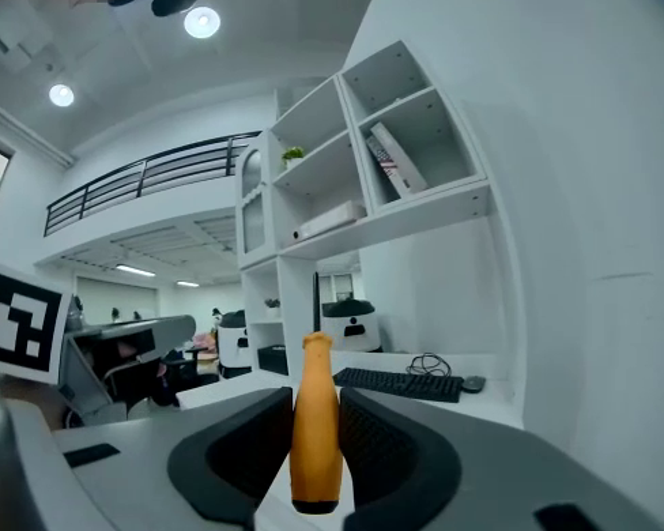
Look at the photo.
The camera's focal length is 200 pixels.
### Which of these is closer to the viewer: pixel x=349, y=234 or pixel x=468, y=290?
pixel x=349, y=234

### Compute the depth difference, pixel x=397, y=338 minus pixel x=293, y=383.
approximately 83.5 centimetres

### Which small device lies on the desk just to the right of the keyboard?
A computer mouse

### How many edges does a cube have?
Twelve

### Tell me the distance from the camera to the black keyboard at x=412, y=381.
approximately 56.1 centimetres

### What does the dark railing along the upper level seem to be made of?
Metal

### Estimate how far from the lens the point at x=316, y=430 is.
approximately 8.7 centimetres

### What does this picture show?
A black-jawed gripper holds an orange bottle-shaped object in front of a white desk with shelves, in a bright room with a railed upper level.

